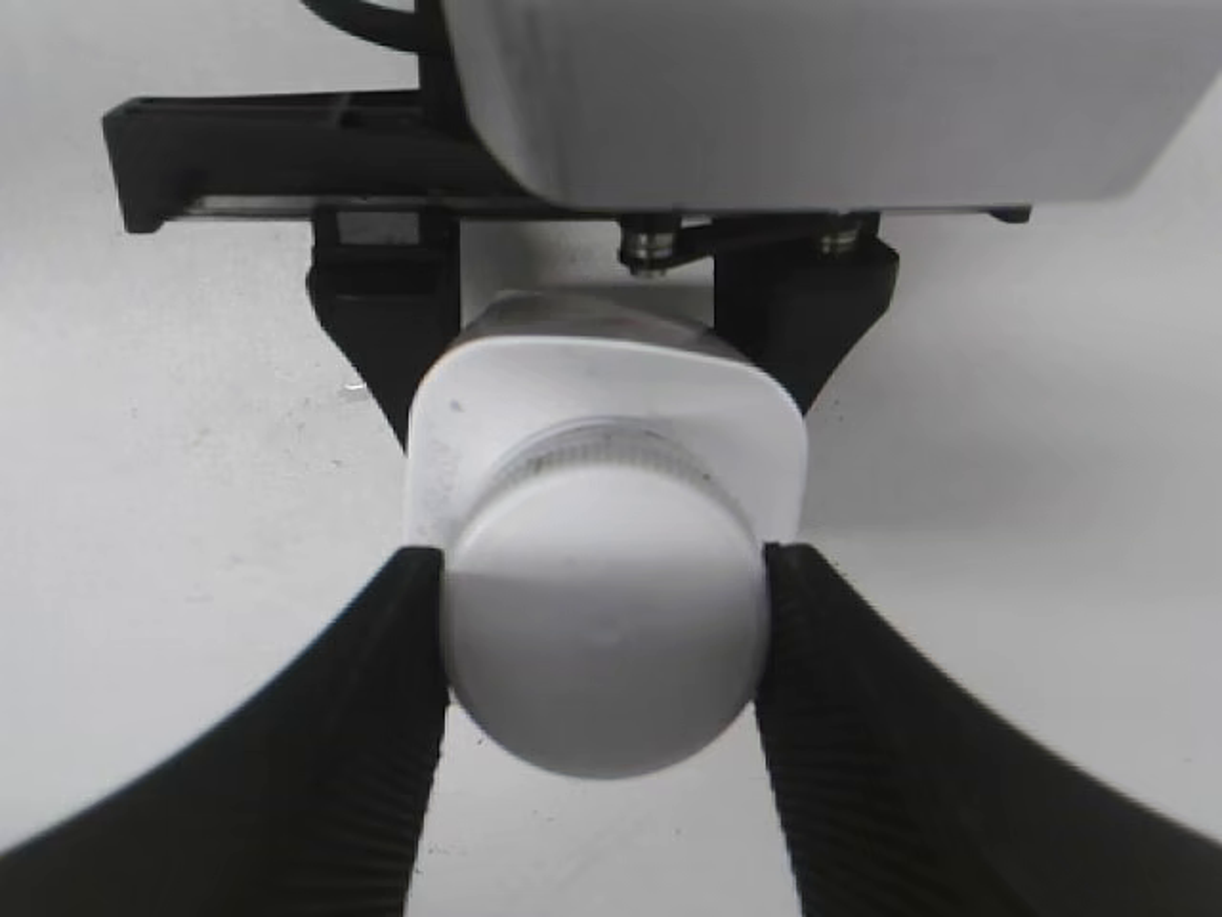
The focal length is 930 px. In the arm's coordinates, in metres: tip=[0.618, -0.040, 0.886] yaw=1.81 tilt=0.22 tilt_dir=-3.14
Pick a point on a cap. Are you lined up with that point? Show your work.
Cap: pixel (606, 640)
Going straight down, the gripper lands at: (607, 620)
Offset right in the image ≈ -0.001 m
Offset up in the image ≈ 0.004 m
Image right, in the arm's axes = (cos(yaw), sin(yaw)) = (cos(1.81), sin(1.81)) = (-0.237, 0.972)
Image up, in the arm's axes = (-sin(yaw), cos(yaw)) = (-0.972, -0.237)
Move = offset right × image right + offset up × image up = -0.001 × (-0.237, 0.972) + 0.004 × (-0.972, -0.237) = (-0.004, -0.002) m
Target = tip + move = (0.618, -0.040) + (-0.004, -0.002) = (0.614, -0.042) m
Length of the move = √((-0.004)² + (-0.002)²) = 0.004 m
Lined up (within 0.02 m)? 0.004 < 0.02, so yes
